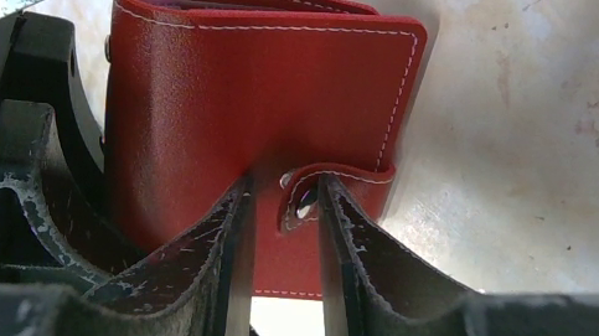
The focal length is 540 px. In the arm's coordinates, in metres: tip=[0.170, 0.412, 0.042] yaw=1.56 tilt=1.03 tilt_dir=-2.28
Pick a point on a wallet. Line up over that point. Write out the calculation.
Wallet: at (263, 75)
Spot straight below the gripper: (287, 184)
Error right in the image ≈ 0.006 m, ignoring height (the point only appears left of the landing spot because of the viewpoint)
Error up in the image ≈ 0.033 m
Image right, in the arm's axes = (cos(yaw), sin(yaw)) = (cos(1.56), sin(1.56)) = (0.011, 1.000)
Image up, in the arm's axes = (-sin(yaw), cos(yaw)) = (-1.000, 0.011)
Move = error right × image right + error up × image up = 0.006 × (0.011, 1.000) + 0.033 × (-1.000, 0.011) = (-0.033, 0.006) m
Target = tip + move = (0.170, 0.412) + (-0.033, 0.006) = (0.137, 0.418) m
Length of the move = √((-0.033)² + 0.006²) = 0.034 m
Lined up before moving (within 0.02 m)? 0.034 ≥ 0.02, so no
